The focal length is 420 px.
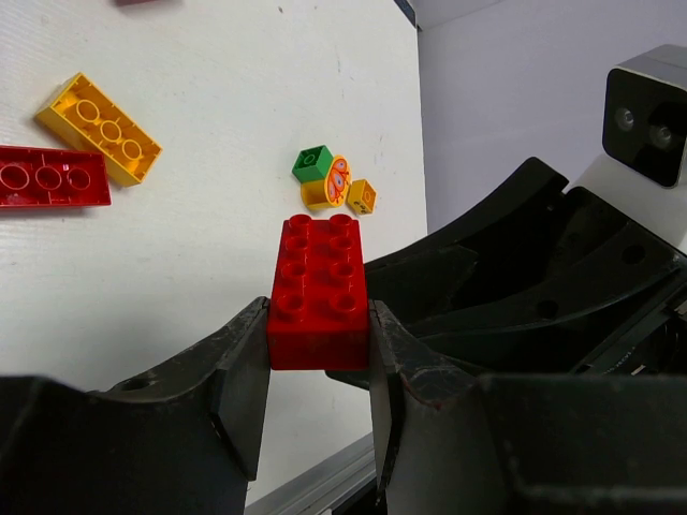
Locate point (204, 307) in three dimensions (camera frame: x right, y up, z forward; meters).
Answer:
(-0.104, -0.037, 0.335)

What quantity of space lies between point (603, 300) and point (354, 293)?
0.083 metres

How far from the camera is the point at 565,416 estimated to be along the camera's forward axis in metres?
0.031

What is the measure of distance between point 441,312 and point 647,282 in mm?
87

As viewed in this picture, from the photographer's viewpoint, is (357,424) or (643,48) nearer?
(357,424)

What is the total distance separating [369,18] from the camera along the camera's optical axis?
61.4 centimetres

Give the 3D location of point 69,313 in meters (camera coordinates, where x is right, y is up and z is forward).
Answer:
(-0.161, -0.032, 0.252)

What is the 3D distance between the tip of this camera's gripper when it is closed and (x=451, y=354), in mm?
52

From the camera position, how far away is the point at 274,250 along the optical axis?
0.408 metres

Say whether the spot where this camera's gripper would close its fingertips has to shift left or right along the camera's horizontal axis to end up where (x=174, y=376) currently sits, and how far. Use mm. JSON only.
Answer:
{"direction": "left", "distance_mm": 25}

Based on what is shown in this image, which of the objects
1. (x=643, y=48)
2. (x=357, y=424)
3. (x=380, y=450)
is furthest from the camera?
(x=643, y=48)

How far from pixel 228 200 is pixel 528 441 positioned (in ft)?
1.165

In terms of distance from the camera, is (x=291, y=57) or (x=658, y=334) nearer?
(x=658, y=334)

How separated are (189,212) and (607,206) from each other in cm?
27.6

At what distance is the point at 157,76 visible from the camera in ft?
1.023

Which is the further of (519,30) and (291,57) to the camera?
(519,30)

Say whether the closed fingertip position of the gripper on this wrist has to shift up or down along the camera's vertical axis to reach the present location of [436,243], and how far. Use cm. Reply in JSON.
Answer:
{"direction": "up", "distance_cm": 2.5}

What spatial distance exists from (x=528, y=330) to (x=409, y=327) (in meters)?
0.046

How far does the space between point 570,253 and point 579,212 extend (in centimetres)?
1.8

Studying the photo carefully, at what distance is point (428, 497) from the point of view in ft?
0.199

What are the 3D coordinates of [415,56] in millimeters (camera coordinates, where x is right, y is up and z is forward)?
(146, 372, 758)

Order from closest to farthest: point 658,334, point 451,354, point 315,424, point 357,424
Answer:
1. point 451,354
2. point 658,334
3. point 315,424
4. point 357,424

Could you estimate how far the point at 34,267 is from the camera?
238 mm

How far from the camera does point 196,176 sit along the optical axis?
1.106ft

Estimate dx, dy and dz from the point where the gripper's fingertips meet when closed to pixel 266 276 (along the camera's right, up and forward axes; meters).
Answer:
(-0.059, 0.003, 0.248)

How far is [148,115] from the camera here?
0.304m

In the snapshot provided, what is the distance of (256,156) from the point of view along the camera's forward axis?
1.299 ft
